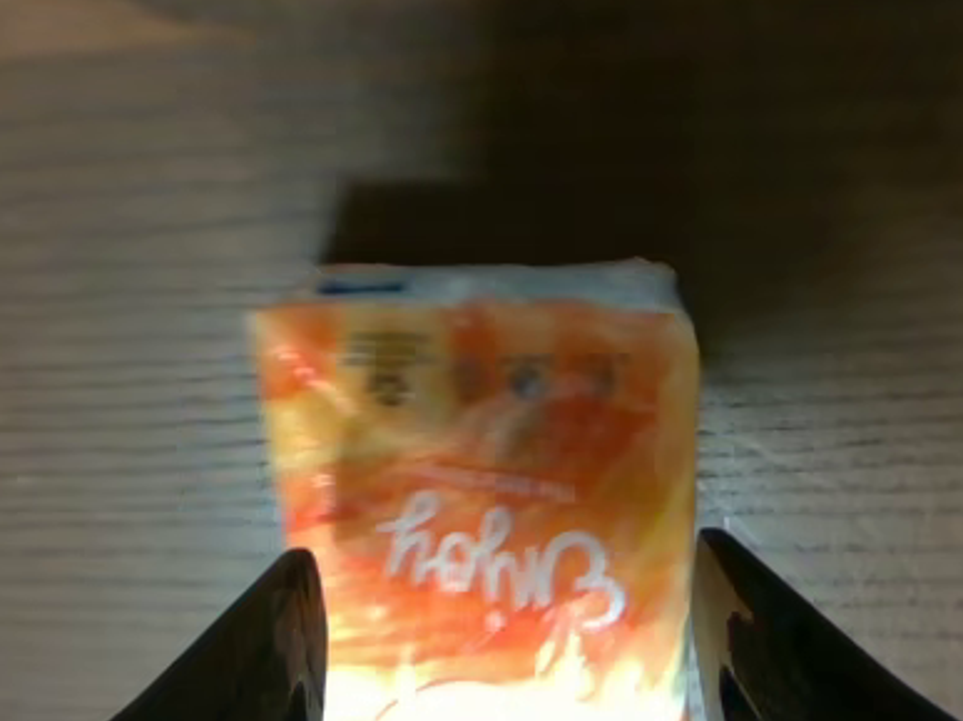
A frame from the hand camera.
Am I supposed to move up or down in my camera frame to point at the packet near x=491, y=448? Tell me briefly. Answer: Camera frame says up.
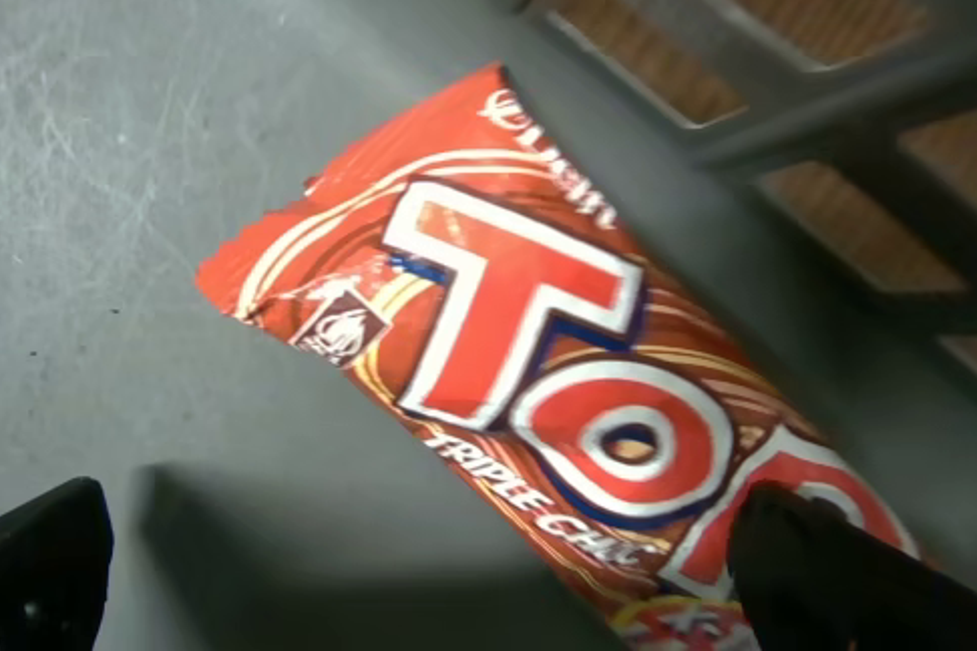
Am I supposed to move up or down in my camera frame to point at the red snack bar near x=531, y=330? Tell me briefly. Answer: Camera frame says up.
